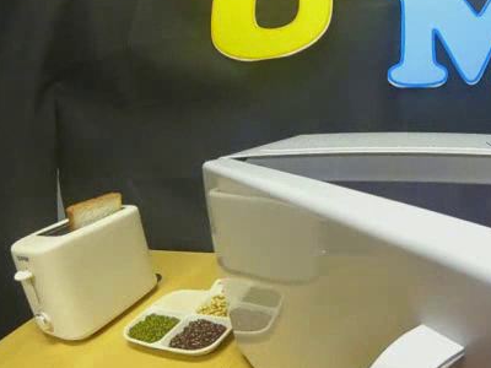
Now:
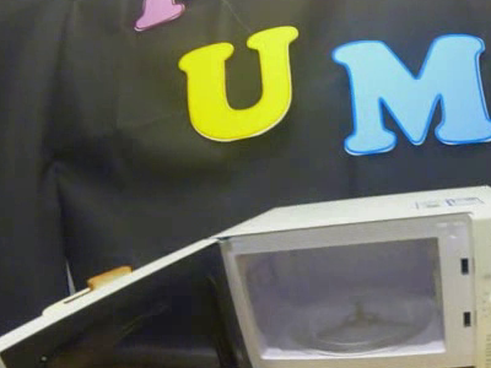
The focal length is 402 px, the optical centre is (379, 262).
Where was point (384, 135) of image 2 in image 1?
[435, 69]
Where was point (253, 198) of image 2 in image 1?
[272, 124]
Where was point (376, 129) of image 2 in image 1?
[426, 61]
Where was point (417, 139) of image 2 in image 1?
[472, 78]
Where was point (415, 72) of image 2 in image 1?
[477, 8]
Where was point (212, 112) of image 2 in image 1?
[237, 29]
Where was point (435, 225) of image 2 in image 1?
out of view
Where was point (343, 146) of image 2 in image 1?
[385, 76]
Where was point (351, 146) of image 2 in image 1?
[395, 77]
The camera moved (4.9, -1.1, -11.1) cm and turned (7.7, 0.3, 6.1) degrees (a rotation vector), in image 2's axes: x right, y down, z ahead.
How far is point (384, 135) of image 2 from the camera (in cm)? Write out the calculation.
In image 1: (435, 69)
Lens distortion: too large to triangulate
Depth ≈ 83.3 cm
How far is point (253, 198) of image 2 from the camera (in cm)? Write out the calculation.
In image 1: (272, 124)
Lens distortion: too large to triangulate
Depth ≈ 88.4 cm
